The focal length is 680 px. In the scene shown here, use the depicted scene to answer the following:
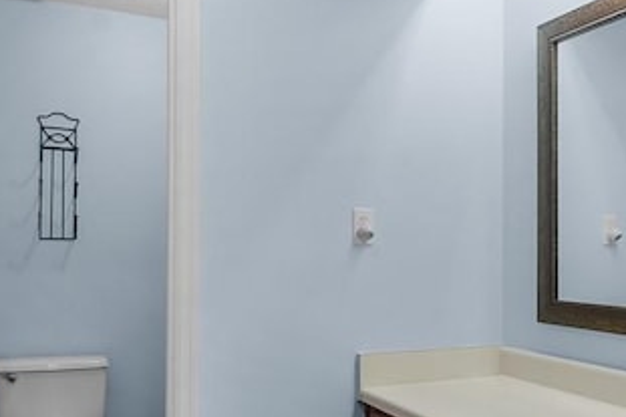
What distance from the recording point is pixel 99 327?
346cm

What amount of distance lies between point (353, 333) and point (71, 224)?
1.89 metres

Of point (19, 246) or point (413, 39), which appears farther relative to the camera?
point (19, 246)

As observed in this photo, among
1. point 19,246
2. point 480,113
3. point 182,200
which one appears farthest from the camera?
point 19,246

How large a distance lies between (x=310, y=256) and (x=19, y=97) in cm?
203

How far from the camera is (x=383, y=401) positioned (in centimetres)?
194

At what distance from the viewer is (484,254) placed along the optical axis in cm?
231

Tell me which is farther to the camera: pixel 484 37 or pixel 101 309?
pixel 101 309

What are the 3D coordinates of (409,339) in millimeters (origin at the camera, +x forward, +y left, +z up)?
(2190, -318, -428)

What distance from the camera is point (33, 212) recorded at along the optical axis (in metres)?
3.39

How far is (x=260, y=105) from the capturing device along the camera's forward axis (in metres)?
2.03

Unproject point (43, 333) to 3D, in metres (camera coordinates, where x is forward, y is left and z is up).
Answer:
(3.36, 1.28, -0.60)

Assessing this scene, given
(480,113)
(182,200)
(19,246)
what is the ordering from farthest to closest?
(19,246) → (480,113) → (182,200)

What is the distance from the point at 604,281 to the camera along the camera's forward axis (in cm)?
190

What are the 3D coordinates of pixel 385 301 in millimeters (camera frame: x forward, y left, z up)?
(2164, -236, -298)

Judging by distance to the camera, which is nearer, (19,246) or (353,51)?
(353,51)

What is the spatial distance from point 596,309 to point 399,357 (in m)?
0.63

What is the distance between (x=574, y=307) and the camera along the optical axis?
199 cm

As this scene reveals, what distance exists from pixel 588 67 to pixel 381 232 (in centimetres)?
81

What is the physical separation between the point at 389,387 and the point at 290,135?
2.74 feet

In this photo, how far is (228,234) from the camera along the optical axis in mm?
1974

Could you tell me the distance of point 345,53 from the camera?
2.14m

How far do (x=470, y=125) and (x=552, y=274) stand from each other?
585 millimetres
